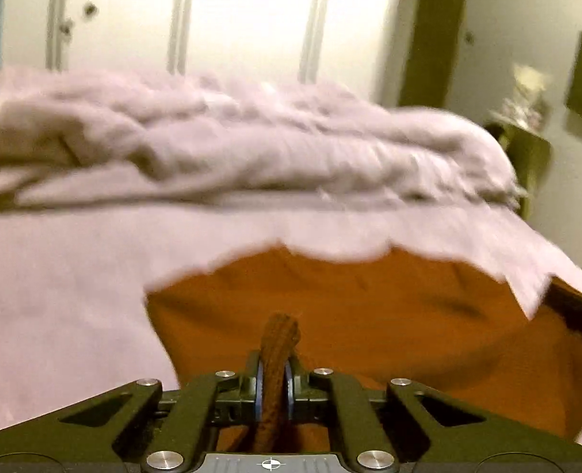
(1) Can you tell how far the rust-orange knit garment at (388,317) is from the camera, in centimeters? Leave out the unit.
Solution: 38.1
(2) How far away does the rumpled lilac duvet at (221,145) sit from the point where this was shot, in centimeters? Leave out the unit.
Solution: 60.4
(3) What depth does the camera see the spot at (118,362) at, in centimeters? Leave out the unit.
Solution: 28.0
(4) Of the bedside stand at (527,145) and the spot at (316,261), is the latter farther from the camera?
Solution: No.
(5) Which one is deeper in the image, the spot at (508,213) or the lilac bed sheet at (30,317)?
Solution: spot at (508,213)
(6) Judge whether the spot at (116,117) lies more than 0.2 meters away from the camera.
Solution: Yes.
